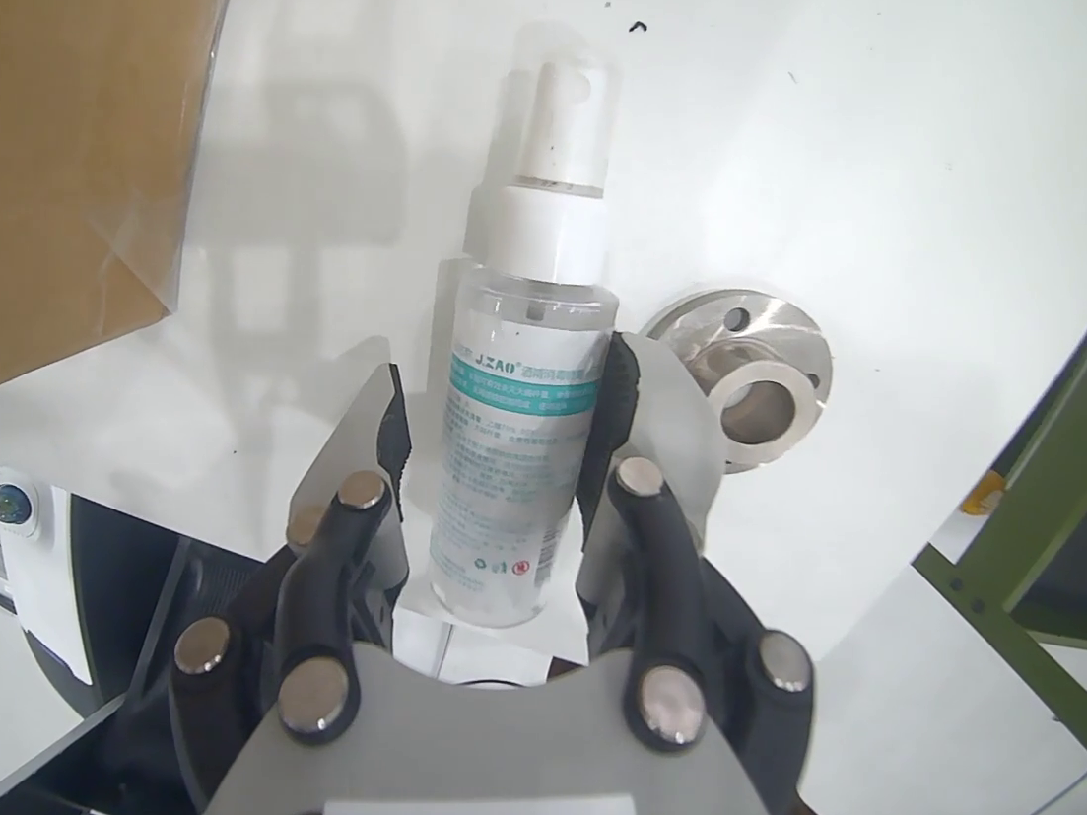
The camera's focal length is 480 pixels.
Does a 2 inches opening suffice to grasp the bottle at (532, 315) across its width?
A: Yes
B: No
A
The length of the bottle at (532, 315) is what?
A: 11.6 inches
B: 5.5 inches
B
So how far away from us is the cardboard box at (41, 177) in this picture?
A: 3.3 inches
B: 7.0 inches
A
